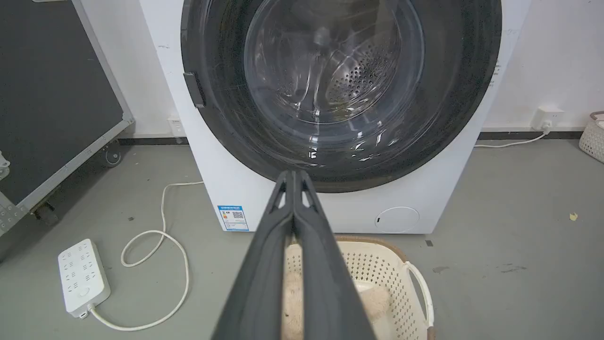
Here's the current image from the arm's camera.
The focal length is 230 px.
Estimate the offset from the camera to the wall socket in centimetres, expressed along x right, y down, z forward.
104.6, -21.9, 90.5
What is the position of the white power strip expressed in the camera frame? Axes: x right, y down, z forward. Answer in centimetres.
-55.6, 33.2, 57.5
